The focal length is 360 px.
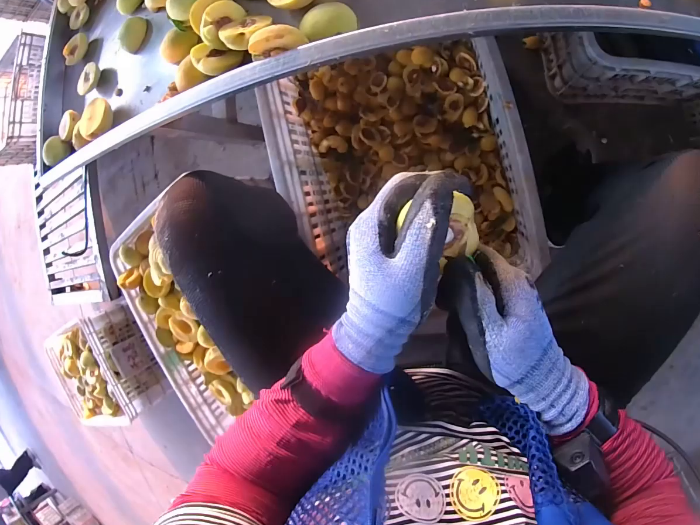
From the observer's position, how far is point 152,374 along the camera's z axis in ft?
3.28

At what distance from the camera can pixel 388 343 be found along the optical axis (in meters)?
0.24

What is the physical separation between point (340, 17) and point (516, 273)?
0.28 meters

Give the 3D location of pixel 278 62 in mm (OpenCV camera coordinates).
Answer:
(-69, -184, 292)

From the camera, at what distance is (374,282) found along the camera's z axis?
0.740ft

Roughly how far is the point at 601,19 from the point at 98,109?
0.64 m

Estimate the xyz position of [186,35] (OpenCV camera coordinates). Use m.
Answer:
(-0.210, -0.278, 0.350)

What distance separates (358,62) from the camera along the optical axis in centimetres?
51.3

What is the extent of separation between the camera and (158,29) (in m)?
0.40

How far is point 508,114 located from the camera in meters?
0.40

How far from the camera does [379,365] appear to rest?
24.7 centimetres

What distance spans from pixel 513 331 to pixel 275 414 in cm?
18.9

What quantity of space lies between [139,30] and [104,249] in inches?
27.87

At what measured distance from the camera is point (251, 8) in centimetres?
34.4

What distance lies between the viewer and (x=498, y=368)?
224mm

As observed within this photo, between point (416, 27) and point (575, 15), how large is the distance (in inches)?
5.60

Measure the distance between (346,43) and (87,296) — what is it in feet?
4.82

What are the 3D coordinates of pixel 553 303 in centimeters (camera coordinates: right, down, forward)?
(19.5, 4.2, 30.7)
